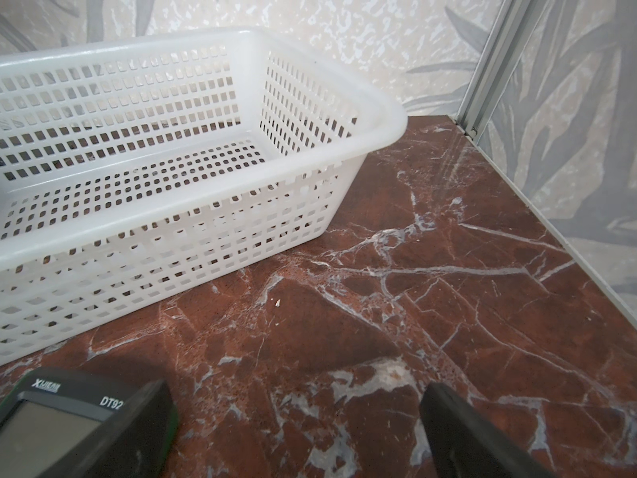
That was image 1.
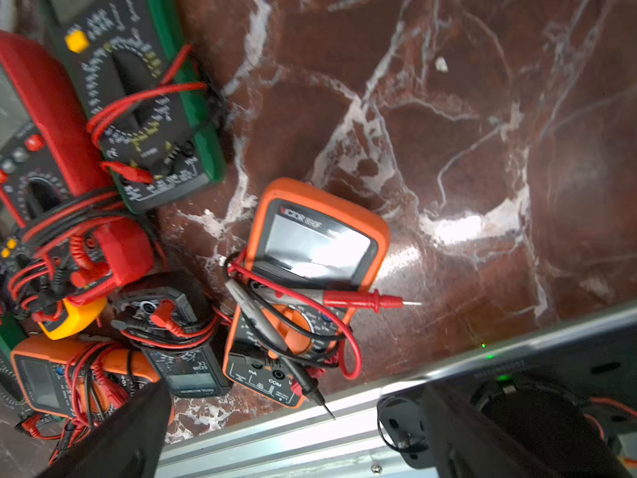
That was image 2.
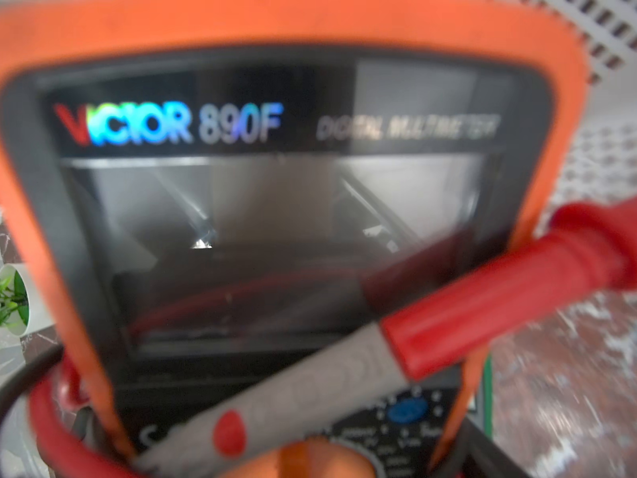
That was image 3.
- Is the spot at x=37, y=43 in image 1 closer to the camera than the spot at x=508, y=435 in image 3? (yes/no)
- no
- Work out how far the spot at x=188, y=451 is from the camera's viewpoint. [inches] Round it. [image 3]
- approx. 2 inches
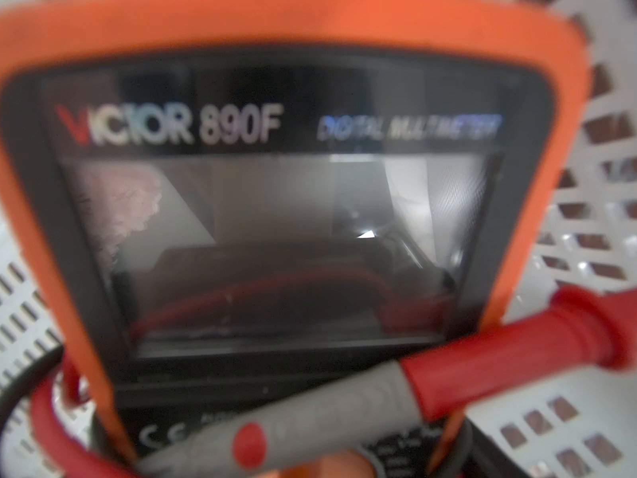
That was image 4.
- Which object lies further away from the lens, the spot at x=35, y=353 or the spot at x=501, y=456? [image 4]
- the spot at x=35, y=353
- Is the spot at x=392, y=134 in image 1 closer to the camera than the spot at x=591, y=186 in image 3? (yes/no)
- yes
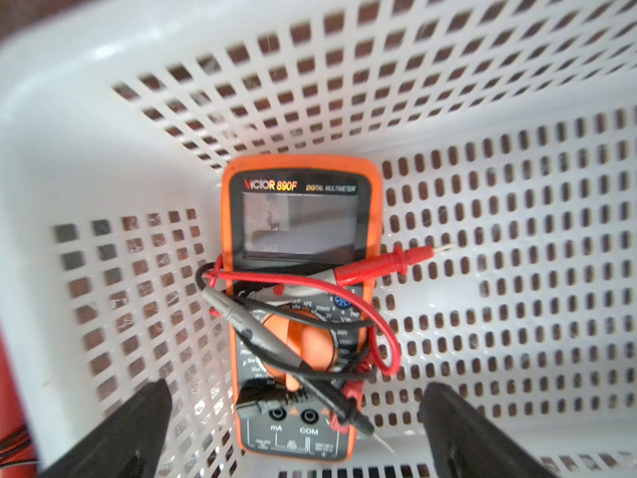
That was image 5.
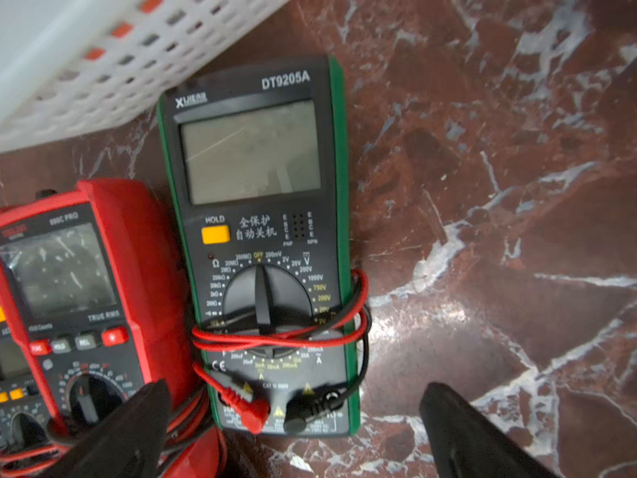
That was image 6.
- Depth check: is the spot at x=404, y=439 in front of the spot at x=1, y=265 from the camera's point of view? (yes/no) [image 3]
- yes
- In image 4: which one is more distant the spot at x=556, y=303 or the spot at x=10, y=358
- the spot at x=10, y=358
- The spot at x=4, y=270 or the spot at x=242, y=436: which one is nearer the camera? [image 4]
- the spot at x=242, y=436
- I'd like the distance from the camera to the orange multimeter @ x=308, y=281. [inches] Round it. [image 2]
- approx. 7 inches
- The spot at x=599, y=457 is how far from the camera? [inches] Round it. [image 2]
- approx. 6 inches
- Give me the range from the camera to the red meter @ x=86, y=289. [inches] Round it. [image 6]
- approx. 5 inches
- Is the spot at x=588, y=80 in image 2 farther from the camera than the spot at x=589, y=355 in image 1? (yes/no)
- no
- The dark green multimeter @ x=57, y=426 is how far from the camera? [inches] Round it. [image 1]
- approx. 5 inches
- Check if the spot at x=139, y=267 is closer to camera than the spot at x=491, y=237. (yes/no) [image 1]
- yes
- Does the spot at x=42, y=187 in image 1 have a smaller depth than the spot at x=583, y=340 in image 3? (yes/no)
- no
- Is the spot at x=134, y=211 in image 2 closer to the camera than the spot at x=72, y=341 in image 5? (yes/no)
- no
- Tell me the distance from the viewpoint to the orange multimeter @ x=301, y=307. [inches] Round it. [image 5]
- approx. 5 inches
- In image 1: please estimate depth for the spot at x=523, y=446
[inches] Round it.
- approx. 6 inches
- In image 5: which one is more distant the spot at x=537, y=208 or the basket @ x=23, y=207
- the spot at x=537, y=208
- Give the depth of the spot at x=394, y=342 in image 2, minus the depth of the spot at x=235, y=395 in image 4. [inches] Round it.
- 6 inches
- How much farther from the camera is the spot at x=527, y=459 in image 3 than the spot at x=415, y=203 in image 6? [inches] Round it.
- 4 inches
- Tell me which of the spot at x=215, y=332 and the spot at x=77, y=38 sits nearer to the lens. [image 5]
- the spot at x=77, y=38
